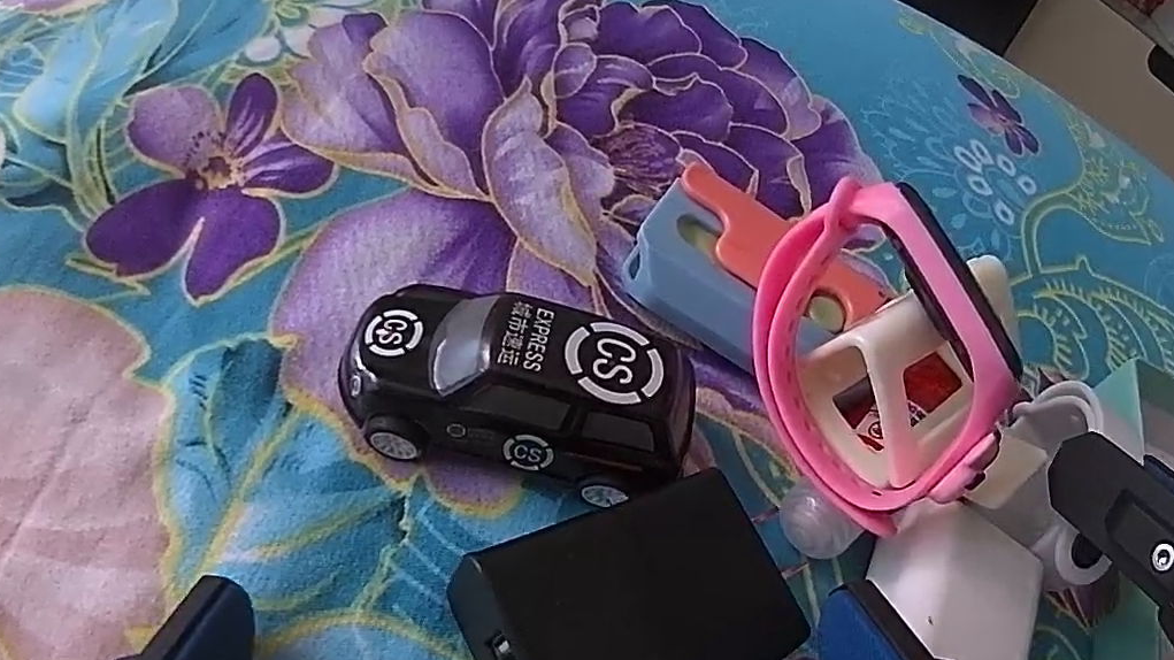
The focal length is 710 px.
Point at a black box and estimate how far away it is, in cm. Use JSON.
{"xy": [624, 650], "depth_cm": 10.4}
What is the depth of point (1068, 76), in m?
0.950
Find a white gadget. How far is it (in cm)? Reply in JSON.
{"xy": [969, 604], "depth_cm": 12.0}
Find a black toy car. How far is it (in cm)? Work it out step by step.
Position in the image: (521, 385)
Edge pixels: (345, 350), (692, 429)
Span in pixels = sqrt((692 - 345)^2 + (429 - 350)^2) = 356 px
Actual span: about 6.9 cm
Distance = focal length * actual span / span in pixels = 710 * 6.9 / 356 = 13.8 cm
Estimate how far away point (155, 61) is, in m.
0.185
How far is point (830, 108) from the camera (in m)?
0.230
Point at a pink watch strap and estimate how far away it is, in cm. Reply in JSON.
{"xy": [783, 361], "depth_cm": 13.6}
